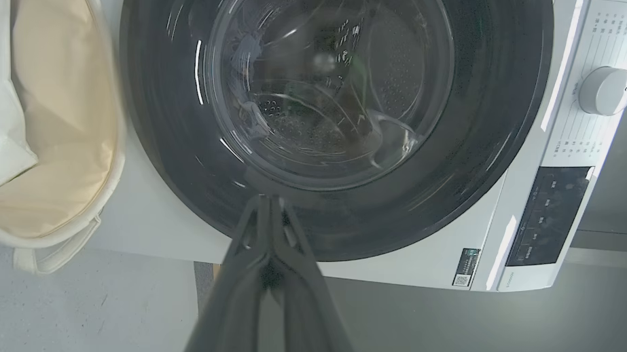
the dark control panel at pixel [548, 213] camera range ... 481 millimetres
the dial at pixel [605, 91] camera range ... 404 millimetres
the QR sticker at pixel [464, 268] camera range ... 515 millimetres
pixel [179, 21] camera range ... 396 millimetres
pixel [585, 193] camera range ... 468 millimetres
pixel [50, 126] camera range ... 437 millimetres
